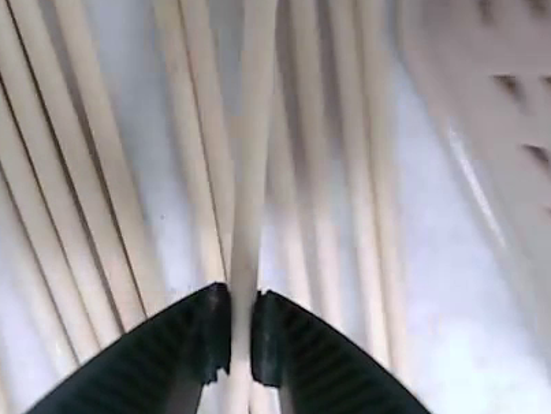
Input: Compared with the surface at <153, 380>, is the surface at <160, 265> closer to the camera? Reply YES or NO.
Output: NO
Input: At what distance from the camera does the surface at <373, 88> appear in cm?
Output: 15.9 centimeters
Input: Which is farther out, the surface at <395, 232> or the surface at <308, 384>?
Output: The surface at <395, 232>
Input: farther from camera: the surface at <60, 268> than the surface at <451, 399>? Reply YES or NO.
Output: NO
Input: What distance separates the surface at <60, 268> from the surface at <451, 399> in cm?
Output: 12.1 centimeters
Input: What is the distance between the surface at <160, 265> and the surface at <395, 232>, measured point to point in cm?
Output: 6.4 centimeters
